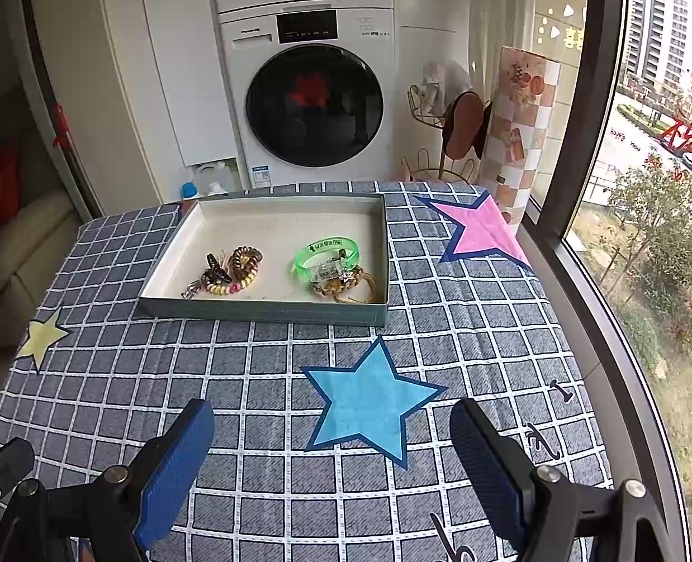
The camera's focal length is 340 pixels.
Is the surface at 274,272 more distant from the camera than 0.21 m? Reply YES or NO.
YES
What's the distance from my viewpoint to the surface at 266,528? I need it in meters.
0.218
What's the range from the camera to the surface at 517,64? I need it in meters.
0.648
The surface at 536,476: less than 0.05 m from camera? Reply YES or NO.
NO
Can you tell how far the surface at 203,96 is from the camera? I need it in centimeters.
108.3
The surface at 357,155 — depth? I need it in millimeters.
1293
